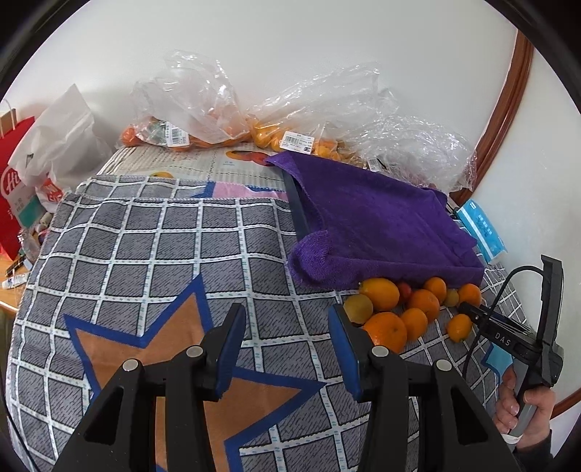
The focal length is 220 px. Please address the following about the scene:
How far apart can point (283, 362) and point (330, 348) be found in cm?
4.3

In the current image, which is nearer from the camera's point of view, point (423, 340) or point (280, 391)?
point (280, 391)

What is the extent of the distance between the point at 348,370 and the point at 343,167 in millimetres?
317

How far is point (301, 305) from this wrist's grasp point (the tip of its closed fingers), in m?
0.06

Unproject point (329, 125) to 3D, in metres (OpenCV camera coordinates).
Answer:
(0.080, -0.238, 0.365)

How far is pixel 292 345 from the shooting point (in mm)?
154

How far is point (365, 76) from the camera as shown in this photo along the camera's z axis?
0.922 ft

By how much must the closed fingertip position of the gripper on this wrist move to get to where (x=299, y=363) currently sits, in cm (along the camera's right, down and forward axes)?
(0.9, 4.5, 1.7)

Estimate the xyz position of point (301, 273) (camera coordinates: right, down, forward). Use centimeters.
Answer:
(1.3, 1.8, 18.2)

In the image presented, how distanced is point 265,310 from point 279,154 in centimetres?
21.7

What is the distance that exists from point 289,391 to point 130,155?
371 mm

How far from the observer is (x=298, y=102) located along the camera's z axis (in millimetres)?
333

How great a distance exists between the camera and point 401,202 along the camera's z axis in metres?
0.37

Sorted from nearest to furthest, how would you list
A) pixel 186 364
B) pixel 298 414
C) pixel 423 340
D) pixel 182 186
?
pixel 186 364 → pixel 298 414 → pixel 423 340 → pixel 182 186

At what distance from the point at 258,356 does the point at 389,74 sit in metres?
0.57

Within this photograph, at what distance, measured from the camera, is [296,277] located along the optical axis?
180mm

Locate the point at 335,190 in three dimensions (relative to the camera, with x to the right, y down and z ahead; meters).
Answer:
(0.073, -0.094, 0.322)

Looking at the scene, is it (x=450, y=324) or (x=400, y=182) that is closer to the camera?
(x=450, y=324)

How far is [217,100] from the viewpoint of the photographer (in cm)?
20.6

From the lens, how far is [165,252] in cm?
17.8

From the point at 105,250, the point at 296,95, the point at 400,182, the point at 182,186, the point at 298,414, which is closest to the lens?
the point at 298,414

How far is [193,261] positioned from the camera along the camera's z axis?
0.591 ft

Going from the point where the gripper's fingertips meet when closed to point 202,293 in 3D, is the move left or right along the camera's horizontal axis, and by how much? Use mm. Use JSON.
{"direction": "left", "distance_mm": 65}

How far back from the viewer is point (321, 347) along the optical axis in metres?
0.16

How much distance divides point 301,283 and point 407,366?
12.2cm

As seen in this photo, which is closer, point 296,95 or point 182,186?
point 182,186

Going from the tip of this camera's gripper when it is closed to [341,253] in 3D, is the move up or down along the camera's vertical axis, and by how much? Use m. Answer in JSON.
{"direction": "up", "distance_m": 0.033}
